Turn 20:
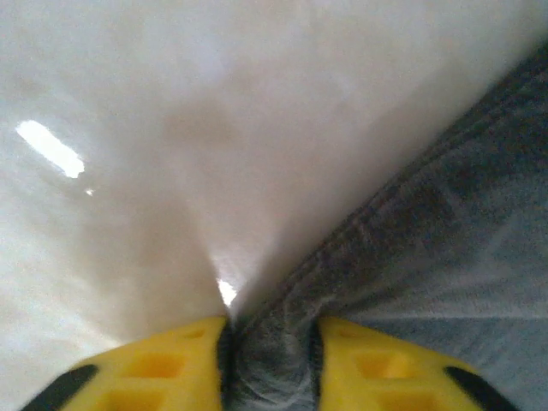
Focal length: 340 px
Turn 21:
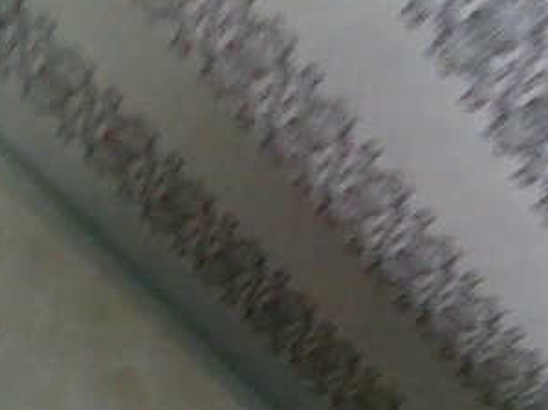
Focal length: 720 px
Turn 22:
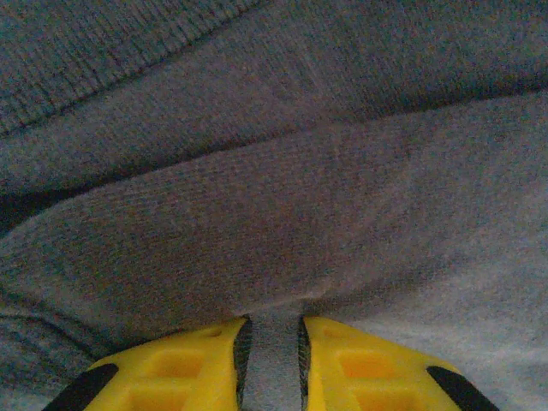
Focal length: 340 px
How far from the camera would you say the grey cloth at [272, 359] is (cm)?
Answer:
9.6 centimetres
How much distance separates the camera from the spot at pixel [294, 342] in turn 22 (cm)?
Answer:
9.5 centimetres
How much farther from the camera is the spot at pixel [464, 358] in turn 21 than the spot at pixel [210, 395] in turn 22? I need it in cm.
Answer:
48.3 centimetres
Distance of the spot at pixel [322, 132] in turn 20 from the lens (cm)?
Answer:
7.1 centimetres
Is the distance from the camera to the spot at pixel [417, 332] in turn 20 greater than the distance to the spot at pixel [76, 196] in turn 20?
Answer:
Yep
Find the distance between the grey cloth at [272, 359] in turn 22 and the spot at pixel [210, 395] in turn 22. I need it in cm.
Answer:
4.3 centimetres
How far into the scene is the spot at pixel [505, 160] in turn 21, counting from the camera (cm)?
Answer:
42.3 centimetres
